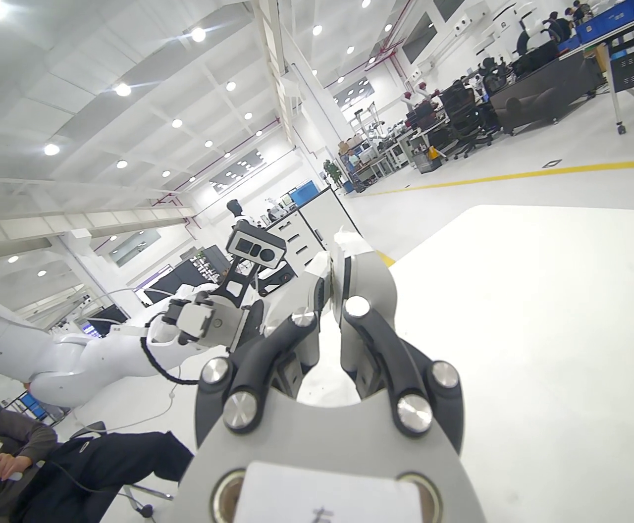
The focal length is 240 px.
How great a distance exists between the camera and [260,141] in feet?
19.531

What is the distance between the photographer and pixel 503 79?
2.938 meters

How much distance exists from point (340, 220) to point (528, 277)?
6.347 feet

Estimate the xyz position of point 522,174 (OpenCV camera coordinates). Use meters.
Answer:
(1.761, -0.640, 2.010)

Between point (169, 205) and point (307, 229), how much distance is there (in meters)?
5.356

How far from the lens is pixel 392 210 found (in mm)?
3479

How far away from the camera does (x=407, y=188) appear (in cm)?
398.8

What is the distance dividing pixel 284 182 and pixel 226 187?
149.1cm

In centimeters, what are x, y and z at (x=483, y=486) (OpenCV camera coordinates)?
(12.7, 18.9, 16.6)

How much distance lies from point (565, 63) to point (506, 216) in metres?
3.579

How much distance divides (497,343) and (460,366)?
4.9 centimetres

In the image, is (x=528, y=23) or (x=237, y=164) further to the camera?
(x=237, y=164)

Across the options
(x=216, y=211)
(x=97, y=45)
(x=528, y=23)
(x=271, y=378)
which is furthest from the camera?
(x=216, y=211)

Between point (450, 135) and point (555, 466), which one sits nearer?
point (555, 466)

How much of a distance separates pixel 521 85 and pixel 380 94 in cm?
374.4

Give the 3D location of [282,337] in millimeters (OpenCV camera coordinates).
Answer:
(-13, 29, 77)

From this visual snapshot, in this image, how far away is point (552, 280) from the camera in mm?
282

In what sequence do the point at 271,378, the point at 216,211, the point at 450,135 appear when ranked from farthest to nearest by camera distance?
the point at 216,211 → the point at 450,135 → the point at 271,378

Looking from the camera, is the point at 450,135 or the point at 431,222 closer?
the point at 431,222

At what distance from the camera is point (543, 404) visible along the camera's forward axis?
0.187 m

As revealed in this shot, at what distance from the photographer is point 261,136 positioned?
19.486 feet

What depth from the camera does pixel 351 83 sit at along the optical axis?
18.882 ft

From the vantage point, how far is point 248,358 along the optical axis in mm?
71
